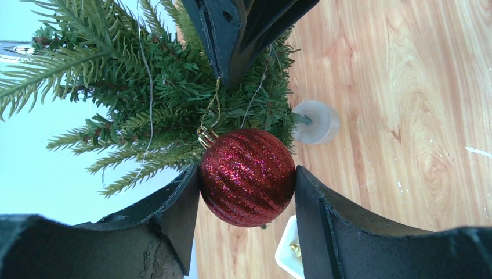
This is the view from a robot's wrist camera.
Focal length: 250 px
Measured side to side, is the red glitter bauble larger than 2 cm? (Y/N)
Y
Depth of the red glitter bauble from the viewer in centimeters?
About 12.9 cm
